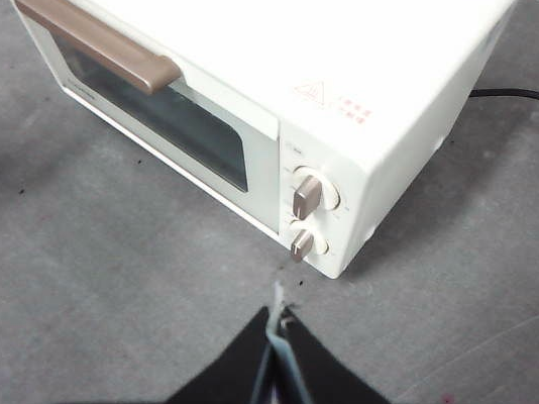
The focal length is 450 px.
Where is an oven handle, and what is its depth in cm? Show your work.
Location: (150, 72)
Endpoints: (86, 54), (105, 25)
Size in pixels = √((105 - 86)² + (54 - 25)²) = 35 px
Physical size ≈ 2.4 cm
Distance from the camera = focal length · physical size / size in pixels = 450 · 2.4 / 35 = 30.9 cm
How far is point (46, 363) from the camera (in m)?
0.39
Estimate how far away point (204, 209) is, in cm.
46.4
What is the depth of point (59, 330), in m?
0.41
